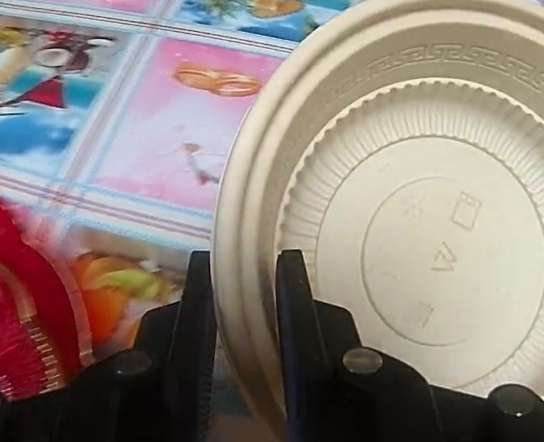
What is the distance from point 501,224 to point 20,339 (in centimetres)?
17.7

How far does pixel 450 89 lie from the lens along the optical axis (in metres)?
0.16

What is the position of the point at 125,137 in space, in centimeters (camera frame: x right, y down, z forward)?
(-7.9, -4.4, 26.1)

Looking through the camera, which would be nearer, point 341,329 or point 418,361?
point 341,329

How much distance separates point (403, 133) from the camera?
6.38 inches

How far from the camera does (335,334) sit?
0.312 feet

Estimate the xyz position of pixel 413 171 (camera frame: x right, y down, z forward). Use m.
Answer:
(0.048, -0.016, 0.164)

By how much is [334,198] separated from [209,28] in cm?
21.2

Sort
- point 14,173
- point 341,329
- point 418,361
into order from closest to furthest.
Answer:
point 341,329, point 418,361, point 14,173

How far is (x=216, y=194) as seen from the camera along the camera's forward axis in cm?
24.9

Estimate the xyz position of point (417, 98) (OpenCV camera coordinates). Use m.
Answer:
(0.048, -0.039, 0.157)

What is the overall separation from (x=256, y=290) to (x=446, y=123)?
0.09 m

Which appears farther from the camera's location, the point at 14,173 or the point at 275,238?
the point at 14,173

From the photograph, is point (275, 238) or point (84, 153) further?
point (84, 153)

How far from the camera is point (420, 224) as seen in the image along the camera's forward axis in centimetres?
16.2

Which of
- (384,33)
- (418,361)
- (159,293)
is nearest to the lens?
(384,33)

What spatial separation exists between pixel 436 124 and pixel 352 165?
0.110 ft

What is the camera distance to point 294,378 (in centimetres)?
8.5

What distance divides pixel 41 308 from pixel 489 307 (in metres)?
0.16

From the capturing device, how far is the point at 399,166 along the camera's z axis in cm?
16.3

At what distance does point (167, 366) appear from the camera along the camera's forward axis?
85 mm

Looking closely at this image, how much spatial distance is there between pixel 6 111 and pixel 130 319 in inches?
5.89

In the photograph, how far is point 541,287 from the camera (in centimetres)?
16.0
